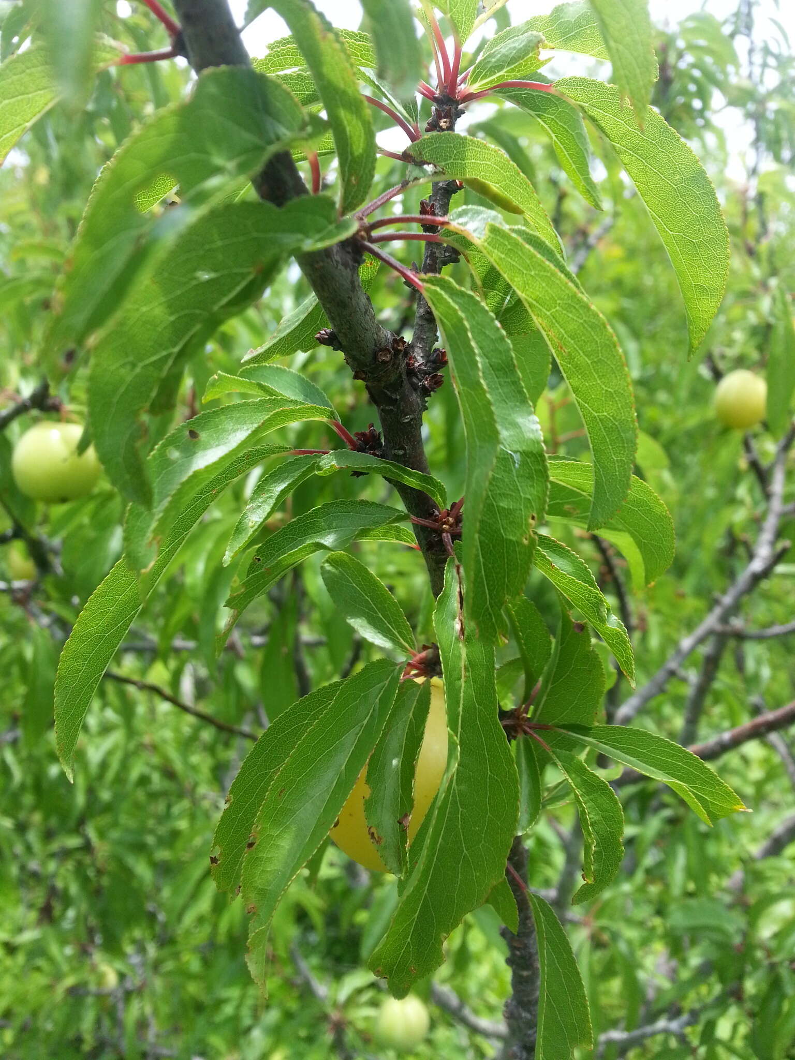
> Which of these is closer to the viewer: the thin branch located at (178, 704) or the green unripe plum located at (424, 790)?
The green unripe plum.
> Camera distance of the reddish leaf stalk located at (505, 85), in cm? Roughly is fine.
Approx. 22cm.
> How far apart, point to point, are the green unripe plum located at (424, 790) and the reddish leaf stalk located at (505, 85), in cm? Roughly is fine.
Approx. 14cm.
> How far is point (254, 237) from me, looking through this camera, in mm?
Approx. 158mm.
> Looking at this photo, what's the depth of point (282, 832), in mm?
Approx. 201mm.
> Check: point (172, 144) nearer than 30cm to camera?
Yes.
